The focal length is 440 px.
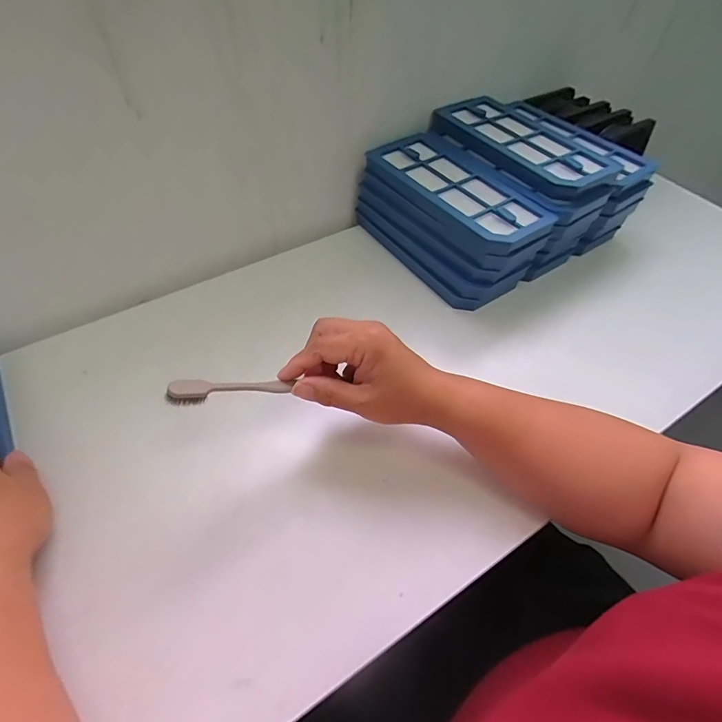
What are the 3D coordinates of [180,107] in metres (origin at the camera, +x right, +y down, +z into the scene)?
(-0.162, -0.228, 0.393)

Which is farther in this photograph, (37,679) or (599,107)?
(599,107)

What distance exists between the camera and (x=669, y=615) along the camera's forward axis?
0.231m

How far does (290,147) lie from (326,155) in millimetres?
47

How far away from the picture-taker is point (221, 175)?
45.0 cm

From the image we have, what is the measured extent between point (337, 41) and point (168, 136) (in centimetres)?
18.3

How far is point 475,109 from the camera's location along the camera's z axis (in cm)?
53.2

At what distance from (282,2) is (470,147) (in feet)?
0.790

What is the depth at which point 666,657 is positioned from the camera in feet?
0.686

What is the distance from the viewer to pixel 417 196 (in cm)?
46.3

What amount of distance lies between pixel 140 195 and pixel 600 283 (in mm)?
549

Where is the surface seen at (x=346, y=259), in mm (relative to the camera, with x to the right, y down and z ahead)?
(-21, -145, 624)

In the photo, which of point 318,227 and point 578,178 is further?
point 318,227

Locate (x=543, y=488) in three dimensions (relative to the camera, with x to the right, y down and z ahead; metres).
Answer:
(0.132, 0.091, 0.315)

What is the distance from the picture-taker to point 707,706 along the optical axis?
0.178 meters

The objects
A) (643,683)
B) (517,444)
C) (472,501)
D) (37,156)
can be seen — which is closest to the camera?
(643,683)

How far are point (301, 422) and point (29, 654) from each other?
0.750 ft

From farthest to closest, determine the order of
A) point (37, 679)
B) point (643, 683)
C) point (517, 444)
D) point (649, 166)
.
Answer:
point (649, 166), point (517, 444), point (37, 679), point (643, 683)

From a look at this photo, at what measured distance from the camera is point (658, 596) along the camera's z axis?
252mm

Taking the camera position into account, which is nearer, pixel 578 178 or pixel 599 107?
pixel 578 178

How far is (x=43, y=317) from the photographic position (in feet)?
1.481

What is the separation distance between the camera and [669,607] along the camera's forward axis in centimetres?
23.7

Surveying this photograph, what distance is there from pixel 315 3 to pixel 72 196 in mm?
289
